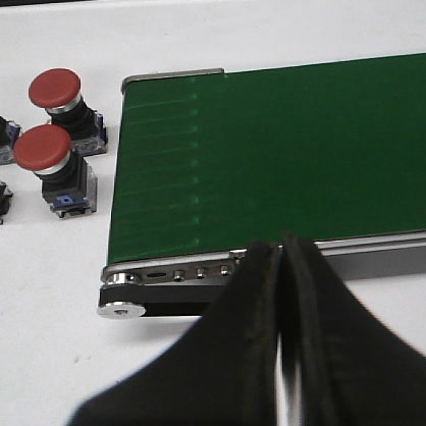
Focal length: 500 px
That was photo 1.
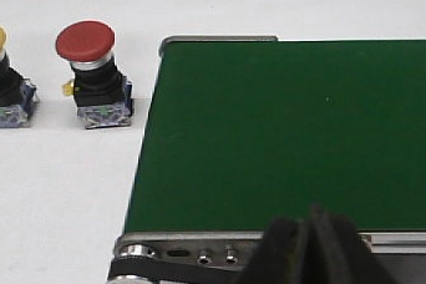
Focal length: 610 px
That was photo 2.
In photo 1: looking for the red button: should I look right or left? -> left
